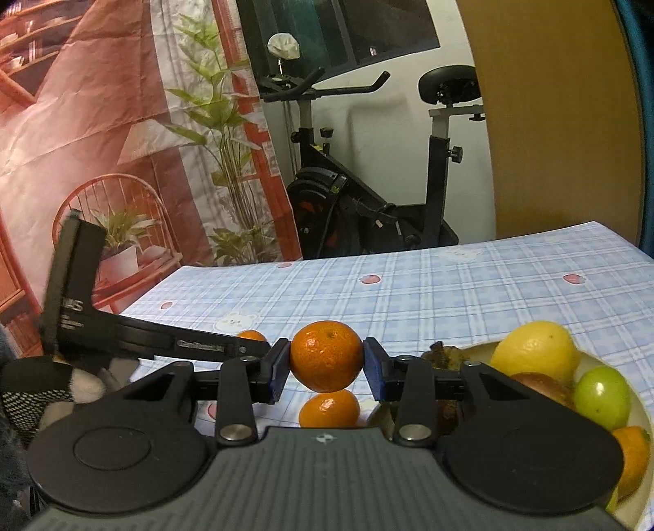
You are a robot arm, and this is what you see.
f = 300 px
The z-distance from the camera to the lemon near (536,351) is 0.146 m.
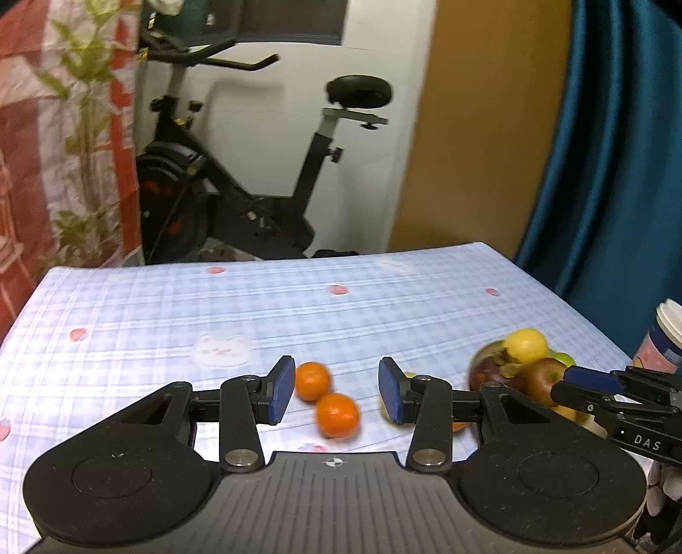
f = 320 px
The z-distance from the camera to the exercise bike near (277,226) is 1.070 m.
